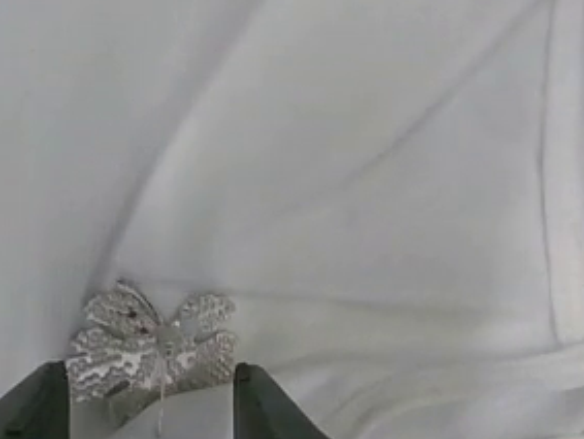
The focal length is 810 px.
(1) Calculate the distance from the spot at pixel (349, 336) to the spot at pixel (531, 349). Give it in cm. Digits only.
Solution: 4.5
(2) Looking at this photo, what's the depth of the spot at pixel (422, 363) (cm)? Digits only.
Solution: 19.0
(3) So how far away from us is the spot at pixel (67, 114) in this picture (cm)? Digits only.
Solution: 15.0
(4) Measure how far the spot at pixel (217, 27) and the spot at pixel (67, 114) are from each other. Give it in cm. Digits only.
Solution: 3.2
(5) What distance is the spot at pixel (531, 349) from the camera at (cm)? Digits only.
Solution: 19.6
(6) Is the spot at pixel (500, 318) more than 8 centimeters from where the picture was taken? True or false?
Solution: True
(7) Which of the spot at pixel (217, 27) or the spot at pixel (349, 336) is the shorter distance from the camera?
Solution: spot at pixel (217, 27)
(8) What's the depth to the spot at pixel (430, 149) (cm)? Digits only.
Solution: 17.1
